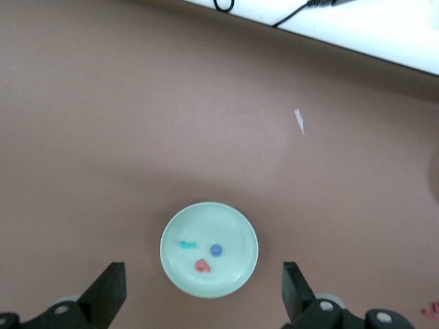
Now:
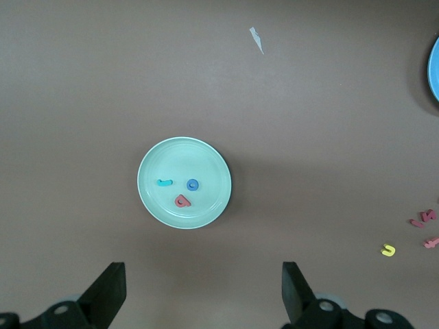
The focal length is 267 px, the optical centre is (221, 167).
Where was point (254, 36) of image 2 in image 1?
[297, 118]
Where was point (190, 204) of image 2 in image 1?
[210, 270]
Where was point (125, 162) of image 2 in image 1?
[148, 218]
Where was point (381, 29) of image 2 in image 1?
[410, 130]
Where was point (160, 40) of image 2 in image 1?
[208, 106]
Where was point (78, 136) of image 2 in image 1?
[103, 185]
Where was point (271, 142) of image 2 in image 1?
[299, 218]
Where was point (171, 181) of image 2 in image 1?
[194, 245]
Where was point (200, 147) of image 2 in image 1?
[230, 214]
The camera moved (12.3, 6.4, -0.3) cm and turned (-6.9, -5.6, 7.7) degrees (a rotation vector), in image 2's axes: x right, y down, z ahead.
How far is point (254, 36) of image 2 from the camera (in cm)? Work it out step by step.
Same point in image 1: (297, 118)
Lens distortion: small
Without the rotation = (297, 118) rotated by (6.9, 5.6, -7.7) degrees = (319, 69)
Parallax in x = 319 - 254 = 65 px
Pixels from centre = 319 - 221 = 98 px
Depth = (focal length * move right - pixels from centre * move ahead) / parallax = (267 * 12.3 - 98 * (-0.3)) / 65 = (3284.1 - (-29.4)) / 65 = 3313.5 / 65 = 51.0 cm
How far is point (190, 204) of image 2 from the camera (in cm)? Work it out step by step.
Same point in image 1: (210, 270)
Lens distortion: small
Without the rotation = (210, 270) rotated by (6.9, 5.6, -7.7) degrees = (247, 234)
Parallax in x = 247 - 190 = 57 px
Pixels from centre = 247 - 221 = 26 px
Depth = (focal length * move right - pixels from centre * move ahead) / parallax = (267 * 12.3 - 26 * (-0.3)) / 57 = (3284.1 - (-7.8)) / 57 = 3291.9 / 57 = 57.8 cm
